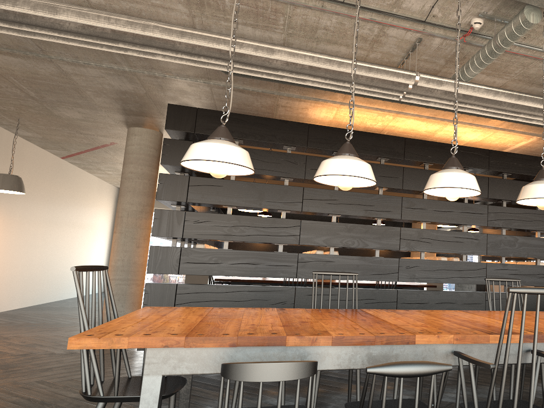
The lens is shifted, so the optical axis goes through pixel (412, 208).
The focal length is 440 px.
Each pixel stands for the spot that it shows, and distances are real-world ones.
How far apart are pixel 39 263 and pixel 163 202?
6469mm

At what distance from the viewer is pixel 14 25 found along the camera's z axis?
3.26 meters

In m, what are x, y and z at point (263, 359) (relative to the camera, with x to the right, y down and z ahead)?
(-0.60, 0.62, 1.80)

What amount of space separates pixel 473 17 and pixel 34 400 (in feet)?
14.5

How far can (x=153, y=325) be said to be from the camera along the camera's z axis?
6.30 ft

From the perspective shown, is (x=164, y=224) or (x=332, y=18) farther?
(x=164, y=224)

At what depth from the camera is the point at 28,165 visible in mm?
8281

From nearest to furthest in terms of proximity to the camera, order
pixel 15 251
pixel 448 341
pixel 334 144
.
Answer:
1. pixel 448 341
2. pixel 334 144
3. pixel 15 251

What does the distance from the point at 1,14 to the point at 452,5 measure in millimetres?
3205

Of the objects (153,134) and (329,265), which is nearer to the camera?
(329,265)

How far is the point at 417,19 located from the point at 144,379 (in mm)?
3101

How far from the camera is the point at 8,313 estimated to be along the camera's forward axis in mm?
7706

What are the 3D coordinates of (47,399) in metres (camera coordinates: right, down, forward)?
(-2.71, 1.42, 3.29)

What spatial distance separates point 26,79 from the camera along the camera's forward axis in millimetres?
5234

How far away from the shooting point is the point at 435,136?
6.77 metres

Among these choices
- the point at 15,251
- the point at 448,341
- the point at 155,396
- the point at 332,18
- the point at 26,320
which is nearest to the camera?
the point at 155,396

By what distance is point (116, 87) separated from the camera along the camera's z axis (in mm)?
5378

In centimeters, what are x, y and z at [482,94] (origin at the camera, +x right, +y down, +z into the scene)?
(65, -105, 410)

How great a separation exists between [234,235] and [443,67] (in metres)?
2.89

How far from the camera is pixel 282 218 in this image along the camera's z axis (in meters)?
5.07

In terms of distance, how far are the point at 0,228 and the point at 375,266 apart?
6.97 meters

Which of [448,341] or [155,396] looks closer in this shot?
[155,396]

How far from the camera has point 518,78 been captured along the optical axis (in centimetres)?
462
